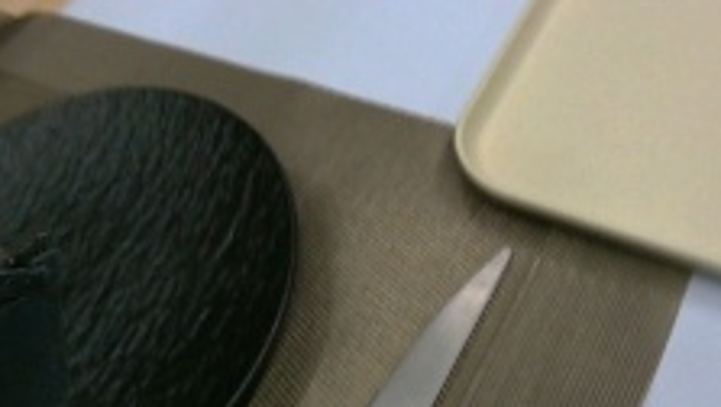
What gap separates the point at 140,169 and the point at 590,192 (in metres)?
0.197

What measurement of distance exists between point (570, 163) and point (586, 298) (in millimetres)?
60

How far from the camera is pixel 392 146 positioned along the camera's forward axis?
1.040ft

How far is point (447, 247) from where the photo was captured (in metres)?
0.280

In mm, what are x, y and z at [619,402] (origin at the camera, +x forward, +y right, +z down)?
(232, 86, 66)

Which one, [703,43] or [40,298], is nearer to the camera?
[40,298]

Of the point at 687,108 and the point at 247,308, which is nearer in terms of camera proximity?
the point at 247,308

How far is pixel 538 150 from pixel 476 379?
10.2 cm

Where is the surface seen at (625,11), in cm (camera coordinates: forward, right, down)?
(33.0, 12.2, -8.8)

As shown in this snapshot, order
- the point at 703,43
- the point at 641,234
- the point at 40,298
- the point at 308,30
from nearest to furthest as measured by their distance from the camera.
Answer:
the point at 40,298
the point at 641,234
the point at 703,43
the point at 308,30

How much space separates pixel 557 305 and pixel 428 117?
10.9cm

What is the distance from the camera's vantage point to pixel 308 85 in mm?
351

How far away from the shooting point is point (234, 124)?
31.5 cm

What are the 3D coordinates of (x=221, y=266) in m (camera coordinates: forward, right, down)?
(0.283, -0.057, 0.026)

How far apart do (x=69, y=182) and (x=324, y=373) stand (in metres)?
0.160

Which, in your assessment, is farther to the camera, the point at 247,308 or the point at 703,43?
the point at 703,43

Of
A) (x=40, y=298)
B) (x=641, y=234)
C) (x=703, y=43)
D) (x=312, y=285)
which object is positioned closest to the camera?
(x=40, y=298)

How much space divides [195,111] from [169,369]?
0.123 meters

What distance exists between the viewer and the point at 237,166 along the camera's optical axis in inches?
11.99

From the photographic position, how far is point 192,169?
1.030 ft

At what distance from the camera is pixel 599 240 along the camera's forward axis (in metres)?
0.267

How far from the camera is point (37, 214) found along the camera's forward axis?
0.323 meters

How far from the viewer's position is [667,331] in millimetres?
242
